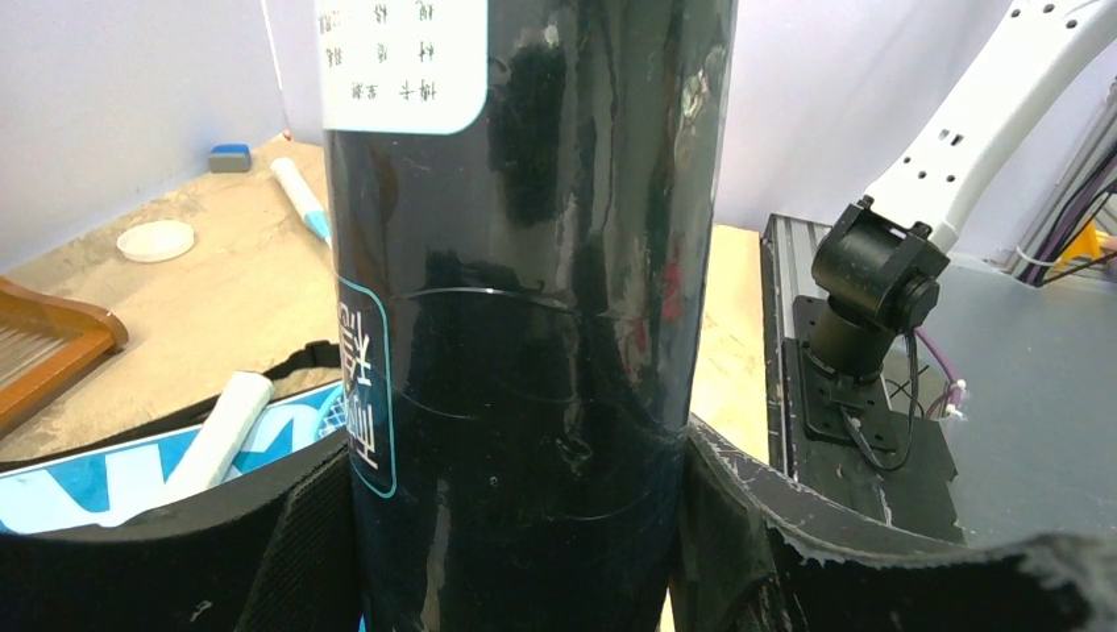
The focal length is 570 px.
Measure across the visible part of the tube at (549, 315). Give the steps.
Physical span: about 5.6 cm
Edge pixels: (339, 315), (700, 315)
Apparent span = 700 - 339 = 361 px
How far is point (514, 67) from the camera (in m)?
0.065
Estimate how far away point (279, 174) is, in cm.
68.5
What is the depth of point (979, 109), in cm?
38.4
